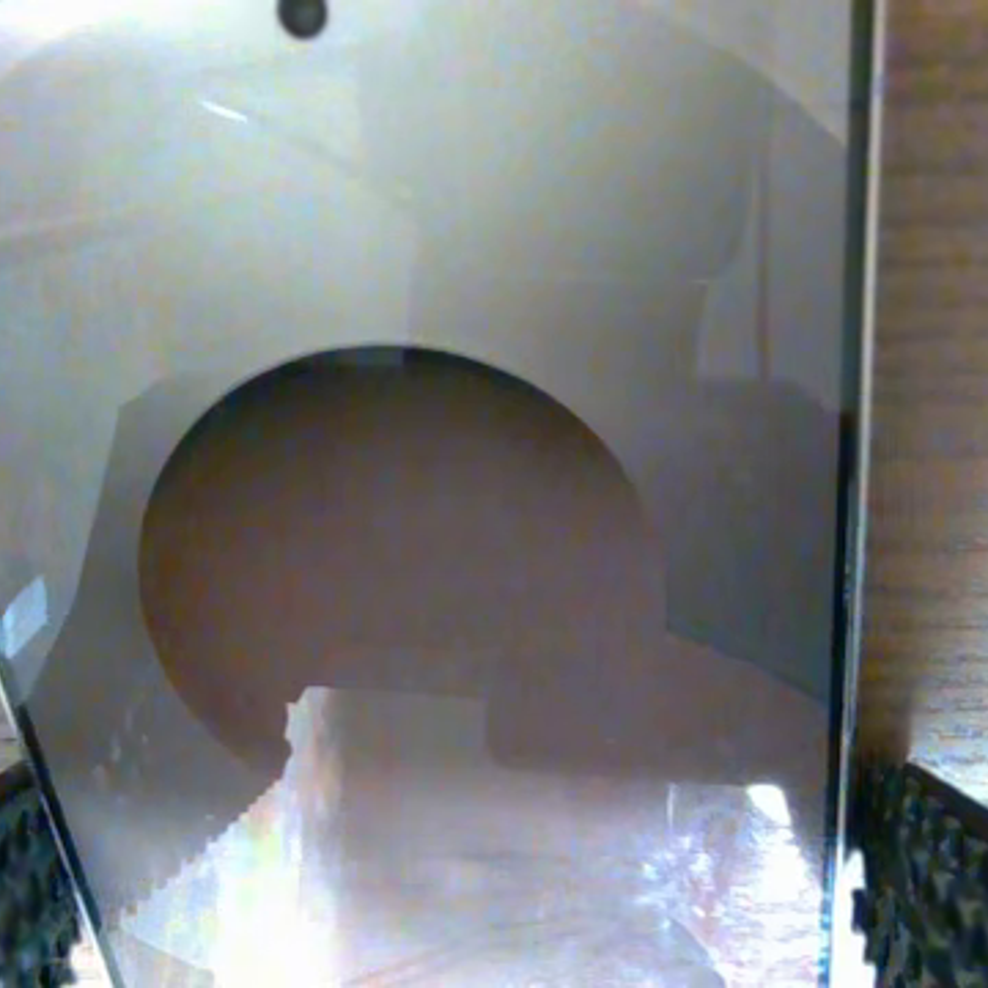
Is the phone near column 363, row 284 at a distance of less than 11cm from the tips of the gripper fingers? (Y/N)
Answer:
Y
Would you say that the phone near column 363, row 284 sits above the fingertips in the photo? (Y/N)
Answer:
Y
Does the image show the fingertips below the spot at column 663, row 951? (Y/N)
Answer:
N
